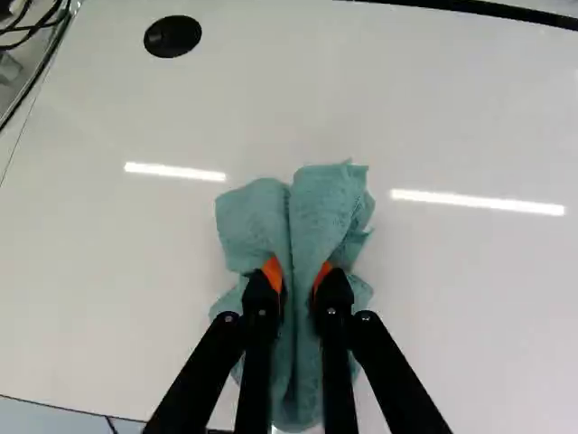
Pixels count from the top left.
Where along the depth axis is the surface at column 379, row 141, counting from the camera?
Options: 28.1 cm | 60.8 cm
28.1 cm
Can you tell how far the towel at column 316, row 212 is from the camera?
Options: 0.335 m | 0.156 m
0.156 m
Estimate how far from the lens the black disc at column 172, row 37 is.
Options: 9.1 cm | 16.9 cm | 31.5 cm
31.5 cm
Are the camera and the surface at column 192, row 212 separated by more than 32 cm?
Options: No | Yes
No
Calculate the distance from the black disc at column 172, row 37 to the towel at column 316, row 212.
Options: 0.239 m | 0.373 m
0.373 m
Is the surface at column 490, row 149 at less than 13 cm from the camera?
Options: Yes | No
No
